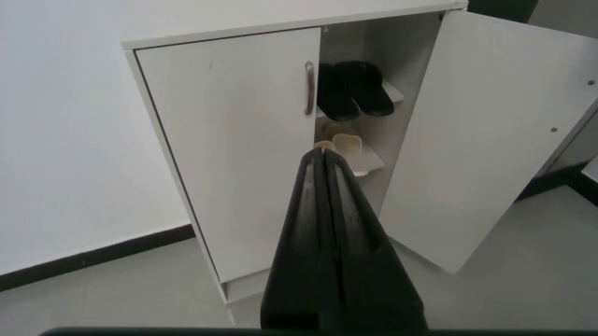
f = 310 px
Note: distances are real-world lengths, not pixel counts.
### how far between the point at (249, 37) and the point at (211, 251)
47.8 cm

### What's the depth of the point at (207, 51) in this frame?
40.5 cm

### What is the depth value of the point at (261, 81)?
46.3 cm

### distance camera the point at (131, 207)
91.8 cm

